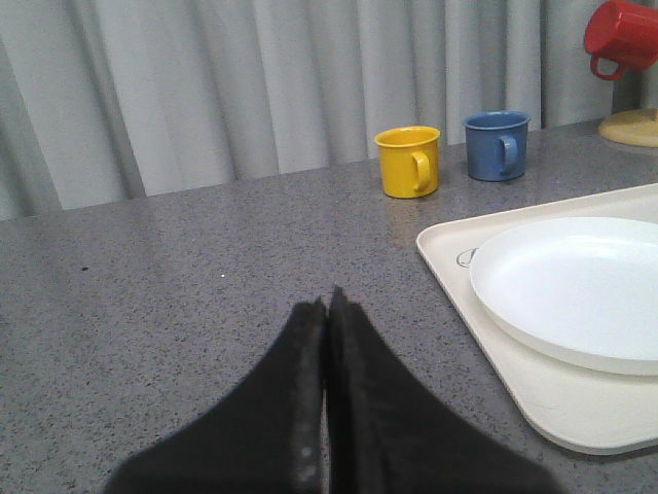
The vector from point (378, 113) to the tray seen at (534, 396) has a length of fifty-two centimetres.
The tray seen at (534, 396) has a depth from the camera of thirty centimetres.
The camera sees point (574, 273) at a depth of forty-one centimetres.
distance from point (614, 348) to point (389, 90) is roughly fifty centimetres
